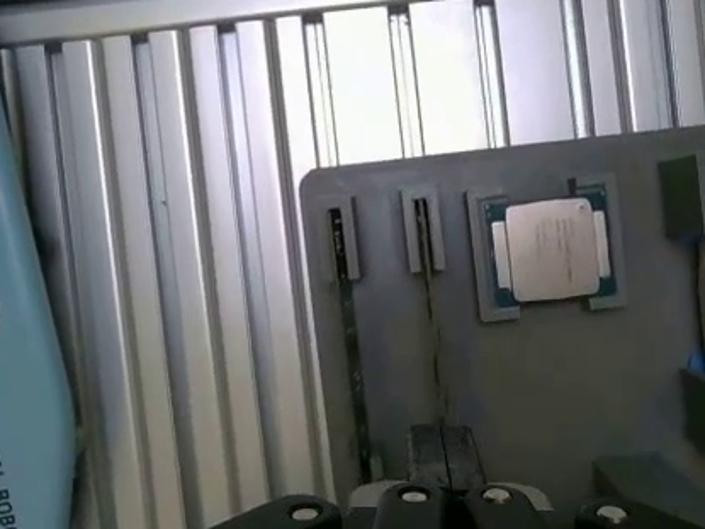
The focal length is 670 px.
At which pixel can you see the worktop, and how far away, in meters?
(187, 249), 0.317 meters

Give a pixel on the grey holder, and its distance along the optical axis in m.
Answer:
[559, 403], 0.298 m

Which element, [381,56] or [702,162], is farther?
[381,56]

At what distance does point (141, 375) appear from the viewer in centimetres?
32.0

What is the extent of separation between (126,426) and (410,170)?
17.8 cm

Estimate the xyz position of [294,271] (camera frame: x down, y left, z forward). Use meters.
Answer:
(0.003, 0.026, 0.314)

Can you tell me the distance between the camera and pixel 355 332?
30.2cm

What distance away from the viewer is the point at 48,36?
0.317 meters

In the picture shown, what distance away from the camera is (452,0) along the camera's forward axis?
30.4cm

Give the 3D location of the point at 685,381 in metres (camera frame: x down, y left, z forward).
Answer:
(0.052, -0.148, 0.290)

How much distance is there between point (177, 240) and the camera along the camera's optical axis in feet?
1.041

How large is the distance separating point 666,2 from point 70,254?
11.94 inches

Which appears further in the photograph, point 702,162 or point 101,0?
point 101,0

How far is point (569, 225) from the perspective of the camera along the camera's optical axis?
0.282 meters

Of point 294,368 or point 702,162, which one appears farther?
point 294,368

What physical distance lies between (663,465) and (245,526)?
242mm

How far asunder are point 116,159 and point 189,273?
64 mm

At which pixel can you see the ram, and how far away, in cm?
(434, 335), 29.9 cm

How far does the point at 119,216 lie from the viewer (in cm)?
31.9

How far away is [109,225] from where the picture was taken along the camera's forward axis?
318 mm
